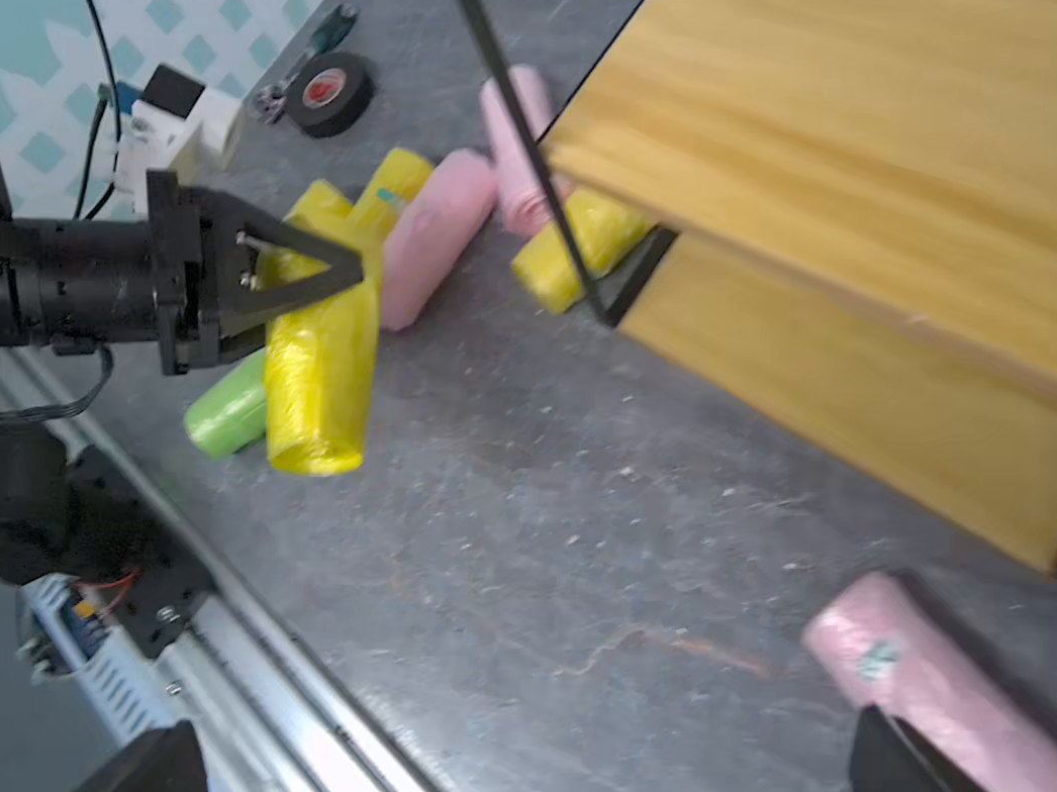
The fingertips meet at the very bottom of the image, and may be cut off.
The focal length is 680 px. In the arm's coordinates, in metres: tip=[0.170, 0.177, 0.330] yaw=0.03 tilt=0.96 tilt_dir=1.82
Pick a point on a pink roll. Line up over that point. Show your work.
Pink roll: at (891, 664)
Going straight down, the gripper lands at: (690, 765)
Gap right in the image ≈ 0.100 m
Gap up in the image ≈ 0.041 m
Image right, in the arm's axes = (cos(yaw), sin(yaw)) = (cos(0.03), sin(0.03)) = (1.000, 0.030)
Image up, in the arm's axes = (-sin(yaw), cos(yaw)) = (-0.030, 1.000)
Move = gap right · image right + gap up · image up = 0.100 · (1.000, 0.030) + 0.041 · (-0.030, 1.000) = (0.099, 0.044) m
Target = tip + move = (0.170, 0.177) + (0.099, 0.044) = (0.269, 0.221) m
Distance to move = √(0.099² + 0.044²) = 0.108 m
Lined up before the move (within 0.02 m)? 0.108 ≥ 0.02, so no
